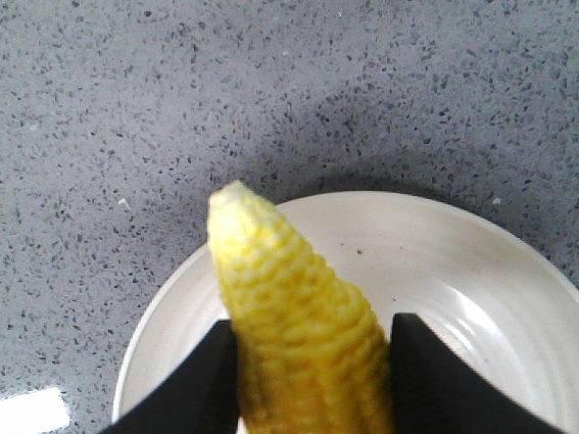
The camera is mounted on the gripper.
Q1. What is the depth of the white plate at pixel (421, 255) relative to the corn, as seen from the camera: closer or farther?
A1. farther

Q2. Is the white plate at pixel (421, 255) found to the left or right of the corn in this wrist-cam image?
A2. right

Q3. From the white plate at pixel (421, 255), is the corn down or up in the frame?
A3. down

